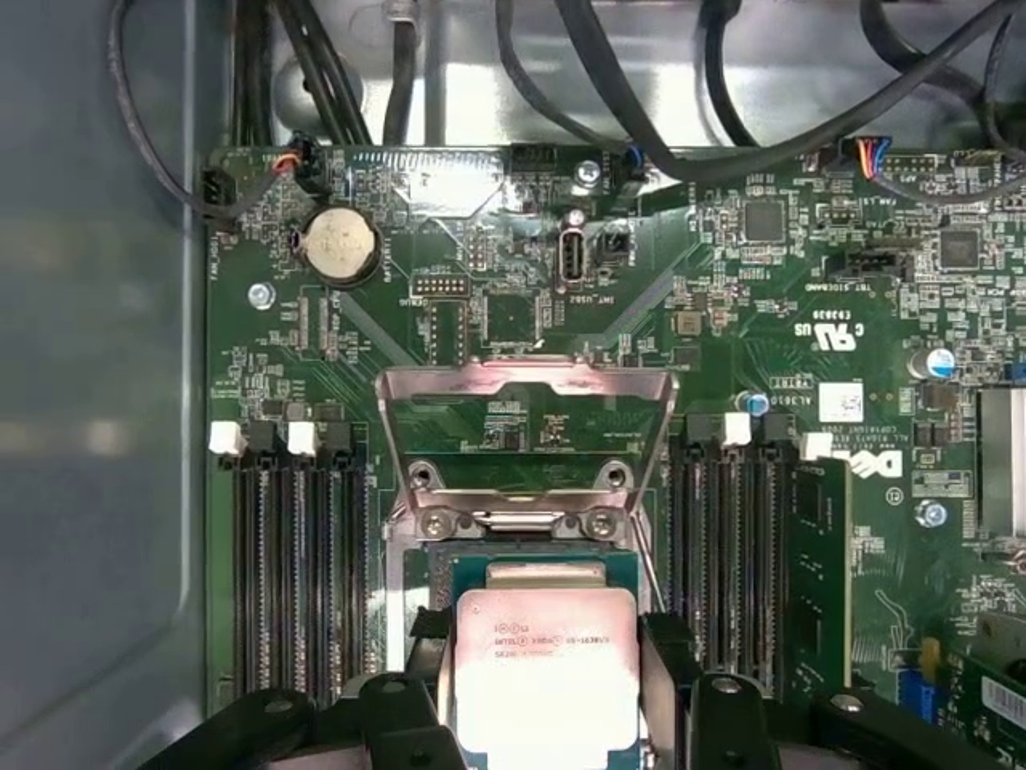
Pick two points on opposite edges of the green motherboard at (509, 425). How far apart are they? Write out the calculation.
Physical size ≈ 21.4 cm
Endpoints: (241, 428), (980, 421)
Apparent size = √((980 - 241)² + (428 - 421)²) = 739 px
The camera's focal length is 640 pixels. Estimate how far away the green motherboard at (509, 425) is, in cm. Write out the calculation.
Distance = focal length · physical size / apparent size = 640 · 21.4 / 739 = 18.5 cm
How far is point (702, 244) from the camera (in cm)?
18.8
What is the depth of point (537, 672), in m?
0.14
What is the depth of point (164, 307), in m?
0.17
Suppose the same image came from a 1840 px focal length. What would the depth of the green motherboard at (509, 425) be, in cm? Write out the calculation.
Distance = focal length · physical size / apparent size = 1840 · 21.4 / 739 = 53.3 cm
